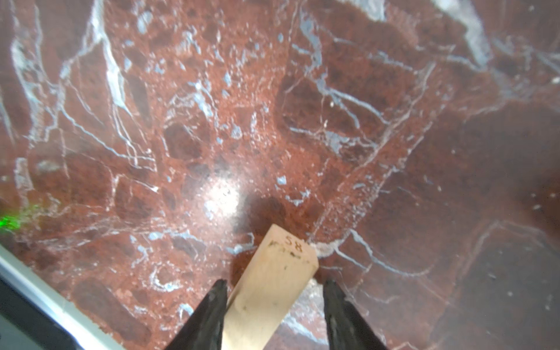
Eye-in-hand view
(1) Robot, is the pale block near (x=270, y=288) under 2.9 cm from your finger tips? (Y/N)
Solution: Y
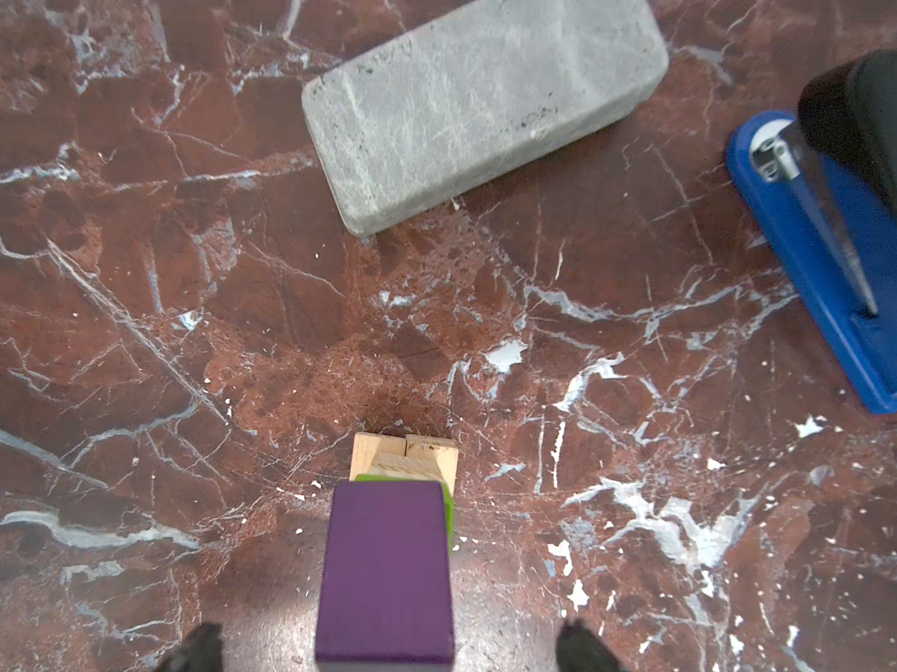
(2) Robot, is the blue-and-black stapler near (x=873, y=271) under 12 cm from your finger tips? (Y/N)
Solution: N
